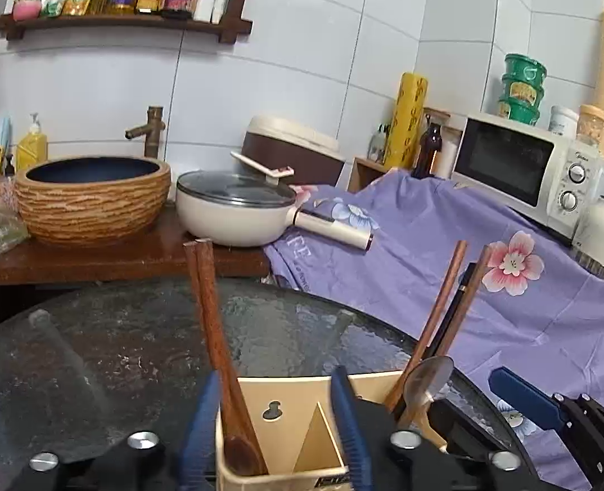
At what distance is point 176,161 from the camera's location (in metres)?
1.020

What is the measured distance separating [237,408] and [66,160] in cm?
89.7

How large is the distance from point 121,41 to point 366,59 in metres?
0.846

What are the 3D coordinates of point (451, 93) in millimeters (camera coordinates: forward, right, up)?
(1091, 548, 563)

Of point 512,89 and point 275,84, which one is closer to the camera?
point 512,89

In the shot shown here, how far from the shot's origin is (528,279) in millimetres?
669

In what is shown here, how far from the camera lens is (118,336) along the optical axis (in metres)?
0.417

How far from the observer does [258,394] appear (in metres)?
0.200

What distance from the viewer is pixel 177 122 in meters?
0.971

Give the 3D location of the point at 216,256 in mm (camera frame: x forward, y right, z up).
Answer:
(713, -179, -22)

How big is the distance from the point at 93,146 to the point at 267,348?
83.5cm

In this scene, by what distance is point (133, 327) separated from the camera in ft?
1.452

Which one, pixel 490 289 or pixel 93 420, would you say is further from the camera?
pixel 490 289

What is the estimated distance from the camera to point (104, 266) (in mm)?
582

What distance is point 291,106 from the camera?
1.115 metres

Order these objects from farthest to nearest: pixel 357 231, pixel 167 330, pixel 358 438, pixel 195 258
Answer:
pixel 357 231 → pixel 167 330 → pixel 195 258 → pixel 358 438

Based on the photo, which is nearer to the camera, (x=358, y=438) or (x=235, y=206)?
(x=358, y=438)

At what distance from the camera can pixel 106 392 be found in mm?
322

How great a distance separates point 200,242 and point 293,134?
2.715 ft

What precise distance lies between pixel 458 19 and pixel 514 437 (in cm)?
133.4

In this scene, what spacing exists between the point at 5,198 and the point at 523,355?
1.258m

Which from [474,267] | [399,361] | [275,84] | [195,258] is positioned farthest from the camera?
[275,84]

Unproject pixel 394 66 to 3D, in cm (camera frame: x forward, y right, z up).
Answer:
(120.9, 37.3, 71.7)
